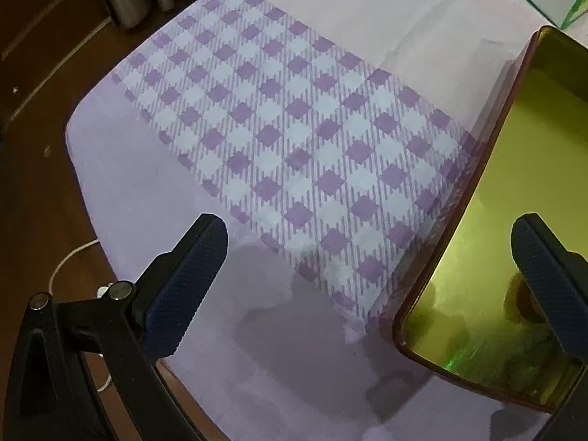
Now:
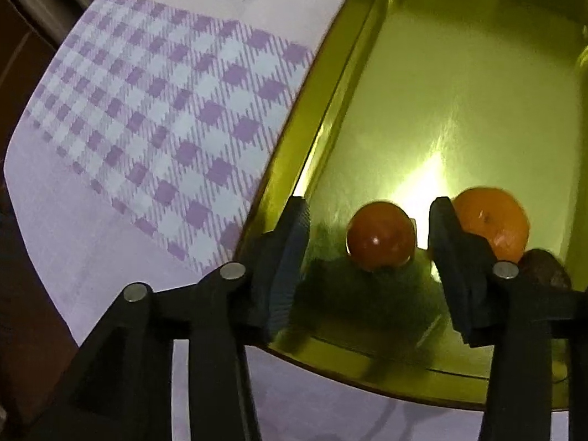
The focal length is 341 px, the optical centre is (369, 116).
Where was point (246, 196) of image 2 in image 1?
[388, 235]
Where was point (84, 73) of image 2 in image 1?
[202, 62]
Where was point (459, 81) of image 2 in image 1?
[555, 173]
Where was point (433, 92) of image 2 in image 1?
[538, 179]
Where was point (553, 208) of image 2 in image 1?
out of view
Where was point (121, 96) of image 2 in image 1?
[252, 103]
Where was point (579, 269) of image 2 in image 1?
out of view
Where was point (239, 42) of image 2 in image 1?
[389, 92]
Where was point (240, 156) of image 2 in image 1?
[386, 198]
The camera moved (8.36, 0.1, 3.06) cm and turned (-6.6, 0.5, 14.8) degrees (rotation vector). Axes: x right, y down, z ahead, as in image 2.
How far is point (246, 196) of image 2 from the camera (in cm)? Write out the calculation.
Match in image 1: (388, 235)
Lens distortion: too large to triangulate
Estimated depth ≈ 15.9 cm
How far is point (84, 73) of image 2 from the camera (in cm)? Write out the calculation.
Match in image 1: (202, 62)
Lens distortion: too large to triangulate
Estimated depth ≈ 18.9 cm
